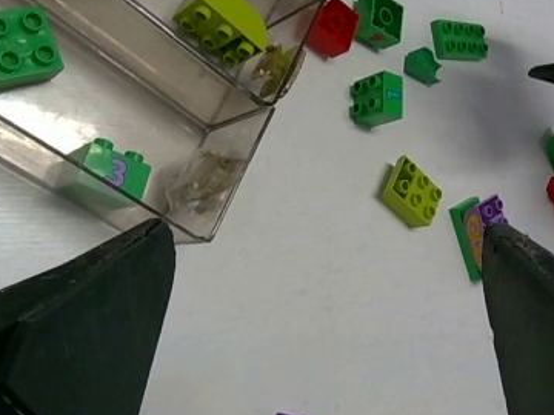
Question: Compare the depth of the point at [265, 3] and the point at [448, 337]; which is closer to the camera?
(A) the point at [265, 3]
(B) the point at [448, 337]
Answer: A

Question: Depth to the point at [425, 23], please.
(A) 477.4 cm
(B) 224.1 cm
(C) 49.4 cm
(D) 105.2 cm
Answer: C

Question: Which has the lower depth value, the point at [465, 249] or the point at [20, 200]?
(A) the point at [20, 200]
(B) the point at [465, 249]
Answer: A

